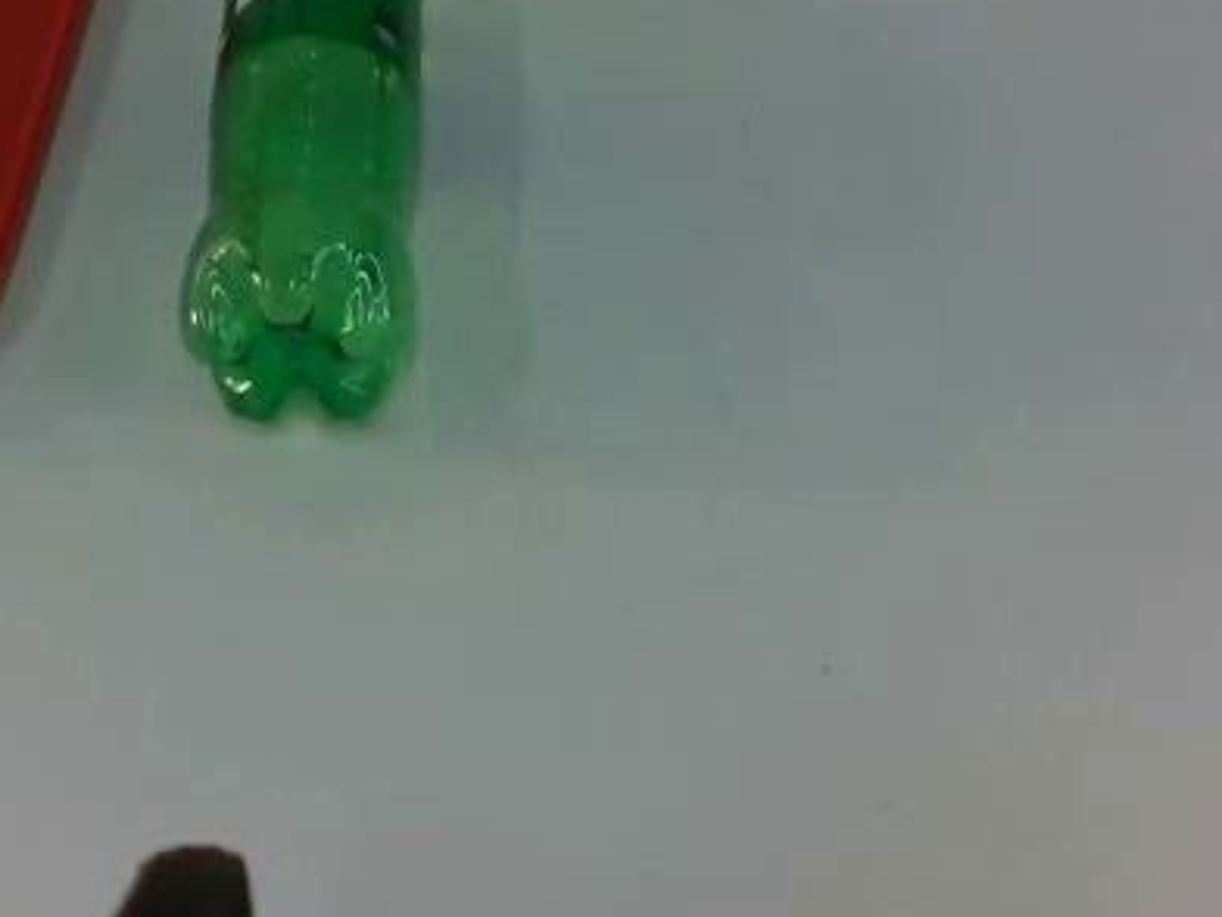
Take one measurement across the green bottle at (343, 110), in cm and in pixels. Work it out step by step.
True size ≈ 5.6 cm
Endpoints: (213, 109), (416, 112)
Apparent size = sqrt((416 - 213)^2 + (112 - 109)^2) = 203 px
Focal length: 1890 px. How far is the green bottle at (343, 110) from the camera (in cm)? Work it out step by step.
Depth = focal length * true size / apparent size = 1890 * 5.6 / 203 = 52.1 cm
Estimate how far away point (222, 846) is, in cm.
43.0
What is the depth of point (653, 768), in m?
0.44
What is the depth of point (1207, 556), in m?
0.47
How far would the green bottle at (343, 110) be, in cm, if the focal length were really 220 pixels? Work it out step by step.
Depth = focal length * true size / apparent size = 220 * 5.6 / 203 = 6.1 cm
